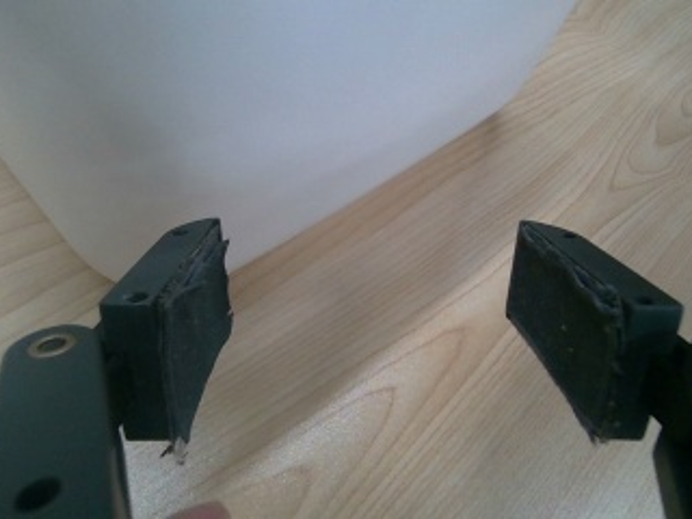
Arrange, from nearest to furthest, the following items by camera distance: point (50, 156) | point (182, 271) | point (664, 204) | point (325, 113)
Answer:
point (182, 271), point (50, 156), point (325, 113), point (664, 204)

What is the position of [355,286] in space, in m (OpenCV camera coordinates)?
(0.004, 0.010, 0.183)

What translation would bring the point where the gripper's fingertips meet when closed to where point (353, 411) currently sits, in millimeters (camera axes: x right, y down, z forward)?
(-6, 48, 42)

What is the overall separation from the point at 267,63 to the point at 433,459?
126 millimetres

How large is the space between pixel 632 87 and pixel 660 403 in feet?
1.081

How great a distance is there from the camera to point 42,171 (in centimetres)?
12.5

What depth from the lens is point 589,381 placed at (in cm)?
8.4

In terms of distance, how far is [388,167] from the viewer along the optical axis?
20.5cm

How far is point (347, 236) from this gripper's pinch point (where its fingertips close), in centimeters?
8.6

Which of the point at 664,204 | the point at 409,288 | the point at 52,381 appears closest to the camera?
the point at 52,381

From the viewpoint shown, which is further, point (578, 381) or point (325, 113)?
point (325, 113)

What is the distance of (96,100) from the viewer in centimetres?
9.6

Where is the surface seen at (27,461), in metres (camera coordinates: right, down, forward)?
(-0.035, 0.022, 0.051)

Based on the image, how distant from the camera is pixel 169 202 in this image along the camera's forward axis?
11.5cm

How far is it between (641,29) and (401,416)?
414 mm

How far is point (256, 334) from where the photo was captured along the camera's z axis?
0.533ft

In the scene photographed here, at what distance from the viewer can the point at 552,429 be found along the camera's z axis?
165 millimetres

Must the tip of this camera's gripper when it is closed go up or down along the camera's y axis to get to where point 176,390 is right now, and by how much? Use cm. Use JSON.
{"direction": "down", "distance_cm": 2.0}

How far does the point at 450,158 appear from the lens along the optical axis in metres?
0.240

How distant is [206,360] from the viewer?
0.092 metres

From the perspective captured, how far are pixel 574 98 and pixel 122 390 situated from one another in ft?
1.048

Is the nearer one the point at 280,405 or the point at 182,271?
the point at 182,271

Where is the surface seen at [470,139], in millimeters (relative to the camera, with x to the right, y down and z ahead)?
(67, -65, 254)

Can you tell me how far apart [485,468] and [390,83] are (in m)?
0.129

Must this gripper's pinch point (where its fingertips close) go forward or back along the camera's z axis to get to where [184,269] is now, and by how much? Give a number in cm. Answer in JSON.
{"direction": "back", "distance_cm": 2.8}

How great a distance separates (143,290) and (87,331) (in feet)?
0.035

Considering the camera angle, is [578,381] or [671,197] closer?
[578,381]
